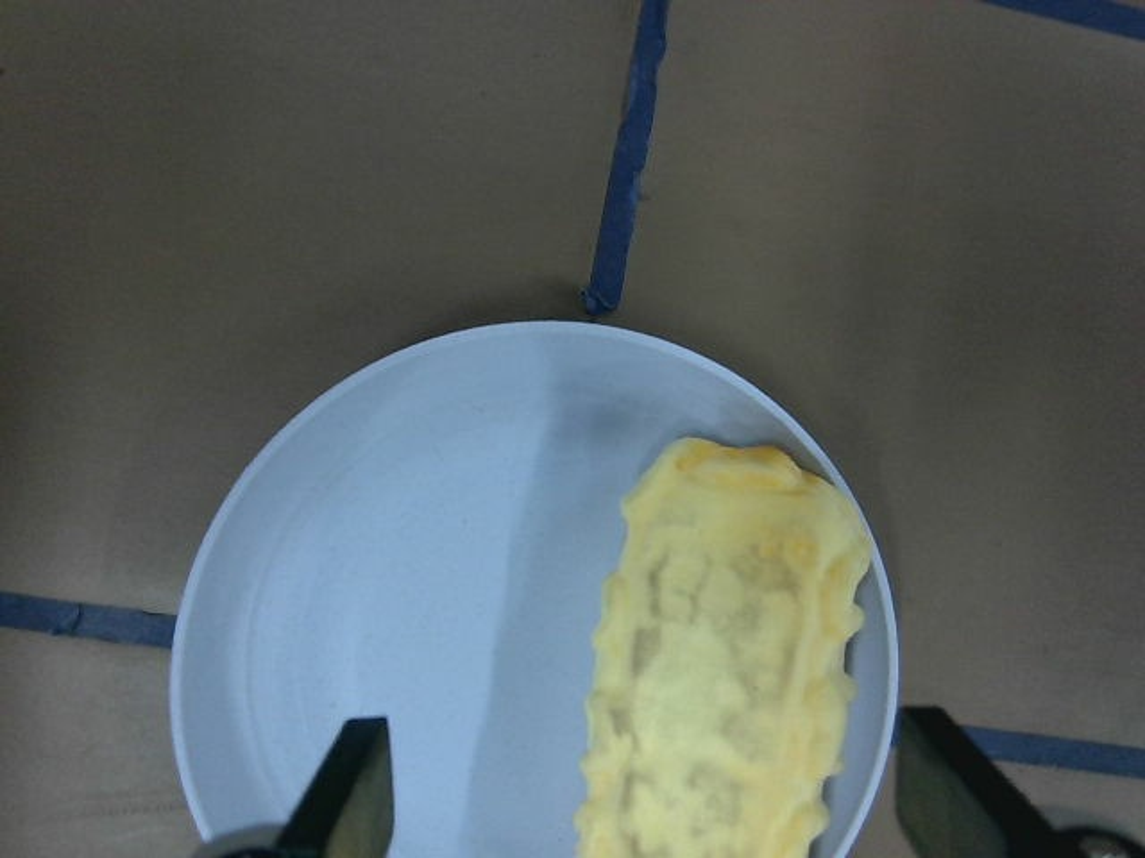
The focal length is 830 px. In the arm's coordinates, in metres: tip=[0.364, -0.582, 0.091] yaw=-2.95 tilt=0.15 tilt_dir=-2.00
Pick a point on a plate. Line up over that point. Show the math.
Plate: at (403, 563)
Where the gripper would land: (601, 654)
Error right in the picture ≈ -0.056 m
Error up in the picture ≈ 0.022 m
Picture right, in the arm's axes = (cos(yaw), sin(yaw)) = (cos(-2.95), sin(-2.95)) = (-0.982, -0.190)
Picture up, in the arm's axes = (-sin(yaw), cos(yaw)) = (0.190, -0.982)
Move = error right · picture right + error up · picture up = -0.056 · (-0.982, -0.190) + 0.022 · (0.190, -0.982) = (0.059, -0.011) m
New position = tip + move = (0.364, -0.582) + (0.059, -0.011) = (0.423, -0.593) m
Distance to move = √(0.059² + (-0.011)²) = 0.060 m
Lined up before the move (within 0.02 m)? 0.060 ≥ 0.02, so no
